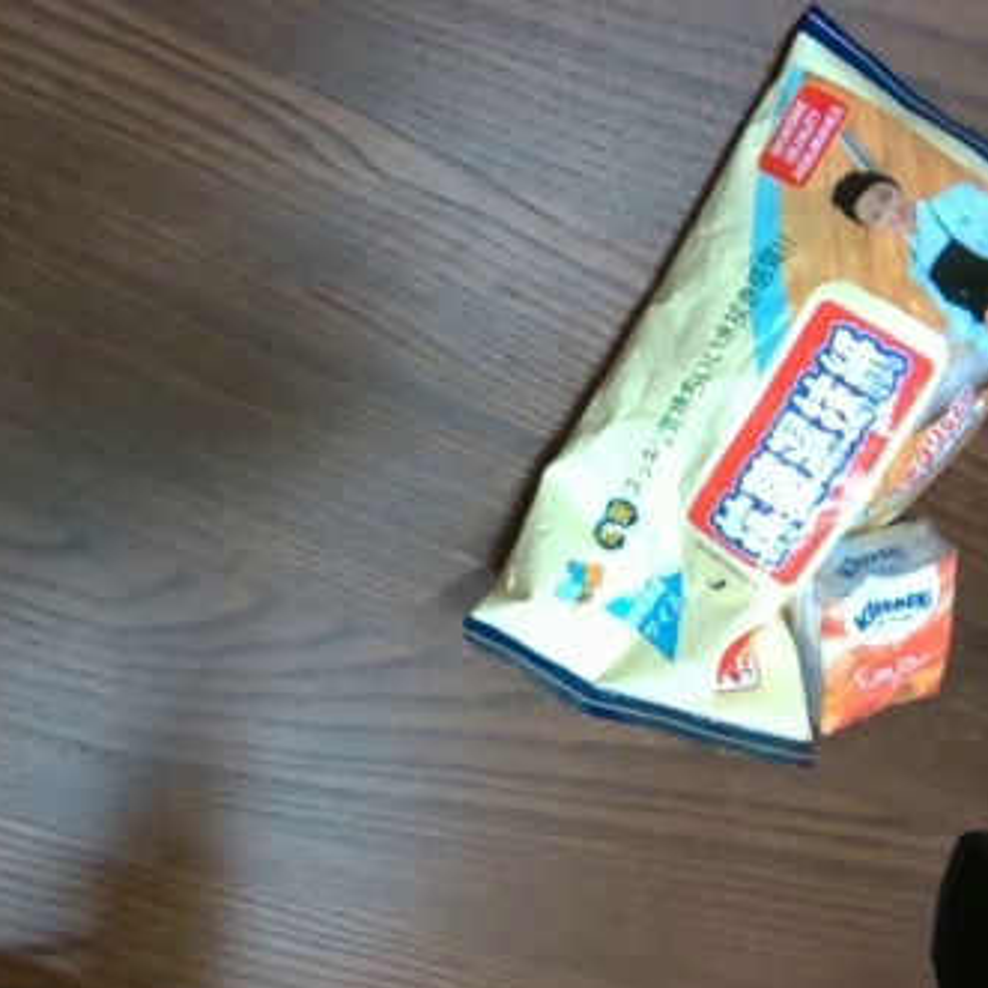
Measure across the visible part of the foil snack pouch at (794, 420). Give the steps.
Real size ≈ 23.3 cm
Opposite edges: (608, 715), (975, 135)
Size in the image = √((975 − 608)² + (715 − 135)²) = 686 px
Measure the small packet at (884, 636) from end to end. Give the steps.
Real size ≈ 6.2 cm
Opposite edges: (865, 534), (897, 701)
Size in the image = √((897 − 865)² + (701 − 534)²) = 170 px
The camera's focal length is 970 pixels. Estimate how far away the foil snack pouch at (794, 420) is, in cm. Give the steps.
Distance from the camera = focal length × real size / size in the image = 970 × 23.3 / 686 = 32.9 cm
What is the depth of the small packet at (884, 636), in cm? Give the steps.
Distance from the camera = focal length × real size / size in the image = 970 × 6.2 / 170 = 35.4 cm
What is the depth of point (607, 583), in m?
0.342
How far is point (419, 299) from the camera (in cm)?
32.3
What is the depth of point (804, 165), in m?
0.316
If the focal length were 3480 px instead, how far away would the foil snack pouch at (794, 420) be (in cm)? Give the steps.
Distance from the camera = focal length × real size / size in the image = 3480 × 23.3 / 686 = 118.2 cm
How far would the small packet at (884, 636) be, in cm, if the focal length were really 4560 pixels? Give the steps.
Distance from the camera = focal length × real size / size in the image = 4560 × 6.2 / 170 = 166.3 cm
